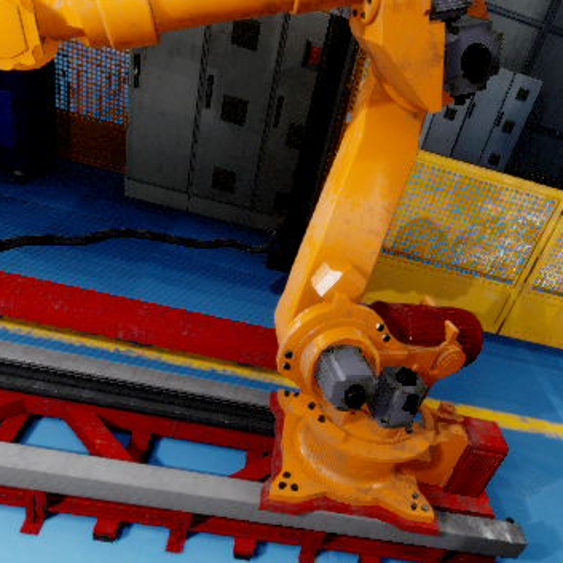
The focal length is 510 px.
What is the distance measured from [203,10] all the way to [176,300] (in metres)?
3.14

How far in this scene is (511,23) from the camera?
11707 mm

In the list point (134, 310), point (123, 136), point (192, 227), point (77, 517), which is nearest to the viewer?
point (77, 517)

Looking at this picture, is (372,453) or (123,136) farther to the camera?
(123,136)

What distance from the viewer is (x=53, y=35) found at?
1.40 metres

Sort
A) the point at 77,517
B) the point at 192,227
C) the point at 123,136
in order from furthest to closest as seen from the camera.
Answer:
the point at 123,136 → the point at 192,227 → the point at 77,517

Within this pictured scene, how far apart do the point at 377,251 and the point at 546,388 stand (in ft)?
10.7

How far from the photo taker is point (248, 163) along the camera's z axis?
585cm

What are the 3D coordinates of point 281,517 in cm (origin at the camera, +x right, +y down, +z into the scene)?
(0, 110, 224)

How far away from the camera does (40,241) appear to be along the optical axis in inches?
184

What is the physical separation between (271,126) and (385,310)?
12.5ft

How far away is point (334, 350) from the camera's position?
2.00m

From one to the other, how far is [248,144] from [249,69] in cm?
69

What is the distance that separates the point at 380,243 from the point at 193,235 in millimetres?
3759

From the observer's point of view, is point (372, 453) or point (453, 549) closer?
point (372, 453)

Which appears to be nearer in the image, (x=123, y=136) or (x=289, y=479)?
(x=289, y=479)

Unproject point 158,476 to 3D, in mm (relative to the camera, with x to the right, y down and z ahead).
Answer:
(-550, 886, 2244)

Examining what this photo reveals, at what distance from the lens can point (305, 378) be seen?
2010mm

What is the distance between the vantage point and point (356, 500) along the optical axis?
2.20m

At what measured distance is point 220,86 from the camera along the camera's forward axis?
5.55 meters

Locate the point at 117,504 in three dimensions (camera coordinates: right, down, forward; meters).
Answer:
(-0.79, 1.09, 2.40)

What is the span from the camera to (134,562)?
88.1 inches

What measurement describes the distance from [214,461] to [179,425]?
0.30 metres
